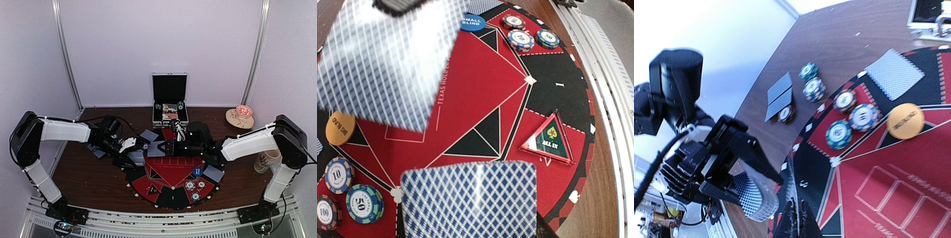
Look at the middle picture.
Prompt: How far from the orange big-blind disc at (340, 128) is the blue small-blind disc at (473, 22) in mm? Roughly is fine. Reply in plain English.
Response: In the real scene, the blue small-blind disc at (473, 22) and the orange big-blind disc at (340, 128) are separated by 247 millimetres, point to point.

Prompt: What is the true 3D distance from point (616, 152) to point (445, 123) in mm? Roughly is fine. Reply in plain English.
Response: distance from point (616, 152) to point (445, 123) is roughly 235 millimetres

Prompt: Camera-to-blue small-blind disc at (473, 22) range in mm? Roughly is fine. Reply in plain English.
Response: From the lens, the blue small-blind disc at (473, 22) is about 254 millimetres away.

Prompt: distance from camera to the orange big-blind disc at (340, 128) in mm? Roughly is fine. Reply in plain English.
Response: In this image, the depth of the orange big-blind disc at (340, 128) is roughly 167 millimetres.

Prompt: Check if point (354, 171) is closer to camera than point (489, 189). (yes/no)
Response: No.

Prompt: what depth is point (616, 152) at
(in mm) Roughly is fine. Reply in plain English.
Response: In camera coordinates, point (616, 152) has a depth of 187 millimetres.

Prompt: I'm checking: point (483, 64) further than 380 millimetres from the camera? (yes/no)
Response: No.

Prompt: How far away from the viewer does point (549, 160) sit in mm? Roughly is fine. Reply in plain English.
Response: Point (549, 160) appears at a camera distance of 175 millimetres.

